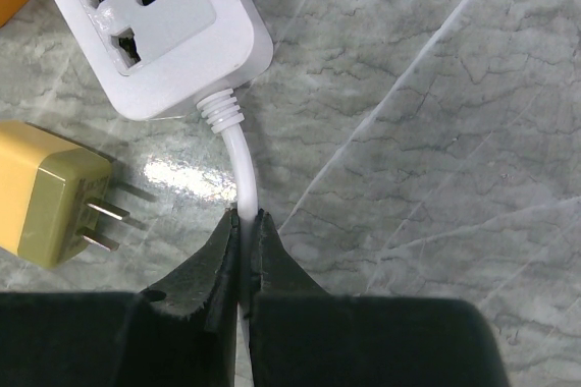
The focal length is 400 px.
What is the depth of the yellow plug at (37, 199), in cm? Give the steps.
Actual size ≈ 4.3 cm
Endpoints: (15, 253), (62, 140)
Size in the image = √((62 - 15)² + (253 - 140)²) = 122 px
Distance from the camera = focal length × actual size / size in the image = 400 × 4.3 / 122 = 14.1 cm
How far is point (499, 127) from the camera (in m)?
0.132
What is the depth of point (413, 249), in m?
0.144
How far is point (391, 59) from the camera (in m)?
0.133
